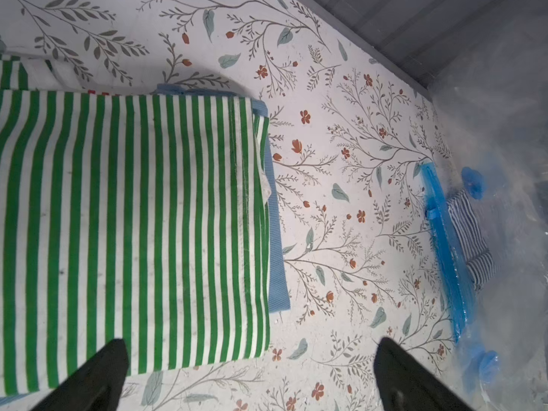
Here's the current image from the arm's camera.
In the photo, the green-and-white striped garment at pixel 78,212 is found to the left of the gripper.
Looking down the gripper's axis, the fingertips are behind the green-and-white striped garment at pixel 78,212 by 0.072 m.
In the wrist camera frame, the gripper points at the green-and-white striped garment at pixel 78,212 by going up.
